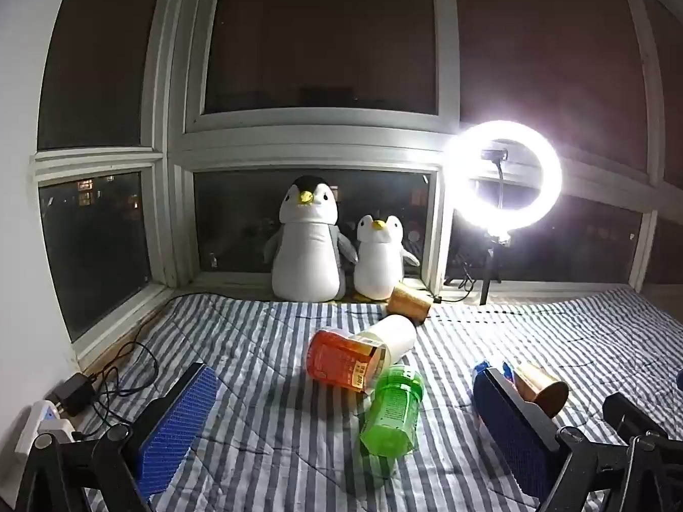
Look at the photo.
Operator: What's the grasp width for the orange-red package at x=339, y=359? Tell me briefly.
Robot: roughly 10 cm
Operator: Estimate how far from the lens the striped blanket at x=277, y=485 is. Answer in a sentence.
Robot: It's roughly 28 cm from the lens.
Operator: What's nearer the camera in this picture, the green bottle at x=390, y=430 or the orange-red package at x=339, y=359? Answer in a sentence.
Robot: The green bottle is in front.
Operator: If I drew a straight line from the green bottle at x=390, y=430 to the orange-red package at x=339, y=359, how long would it be? Tell me briefly.
Robot: Best guess: 13 cm.
